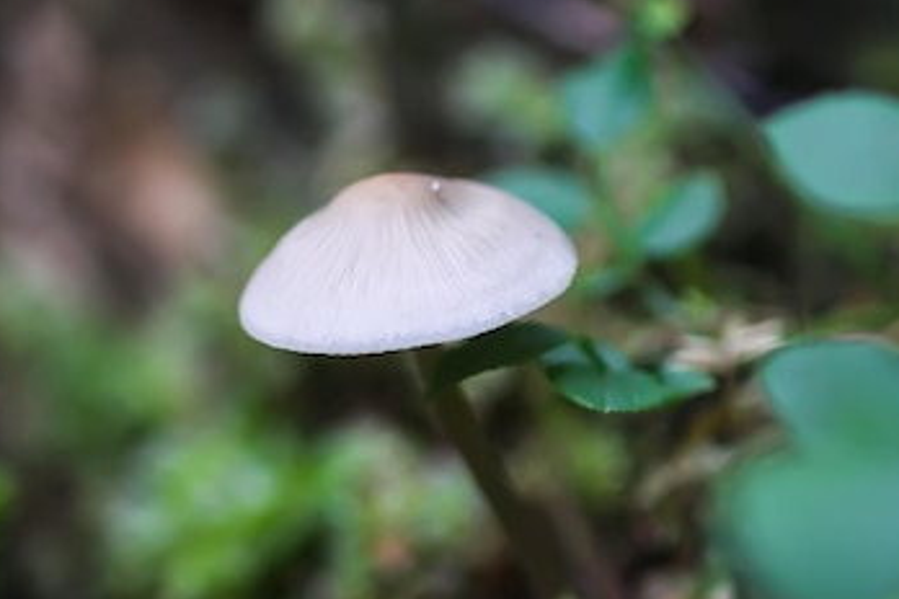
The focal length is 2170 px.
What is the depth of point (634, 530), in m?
0.21
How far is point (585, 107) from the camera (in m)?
0.19
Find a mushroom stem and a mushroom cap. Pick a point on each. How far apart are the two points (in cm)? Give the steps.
Mushroom stem: pixel (517, 515), depth ~ 17.2 cm
Mushroom cap: pixel (406, 269), depth ~ 15.2 cm
Gap across the image ~ 2.2 cm
Depth gap = 17.2 - 15.2 = 2.0 cm
Straight-line distance = sqrt(gap across the image**2 + depth gap**2) = sqrt(2.2**2 + 2.0**2) = 3.0 cm
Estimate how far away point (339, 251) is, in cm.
15.5
